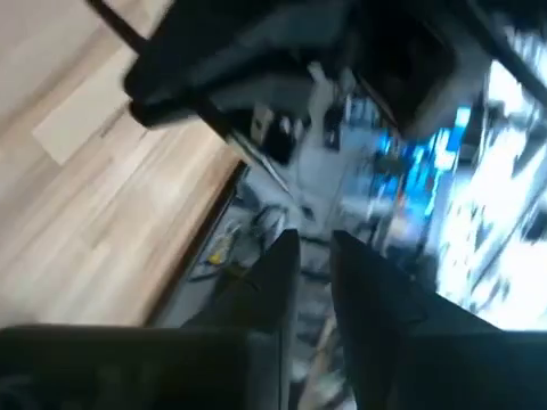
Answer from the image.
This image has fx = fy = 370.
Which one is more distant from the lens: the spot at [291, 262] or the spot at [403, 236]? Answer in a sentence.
Ranking the spot at [291, 262] and the spot at [403, 236] by depth, the farther comes out as the spot at [403, 236].
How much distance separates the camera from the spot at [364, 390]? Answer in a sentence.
The distance from the camera to the spot at [364, 390] is 7.6 cm.
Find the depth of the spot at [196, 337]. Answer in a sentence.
The range from the camera to the spot at [196, 337] is 3.7 cm.
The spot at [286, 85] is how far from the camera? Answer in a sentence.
The estimated depth of the spot at [286, 85] from the camera is 15.9 cm.
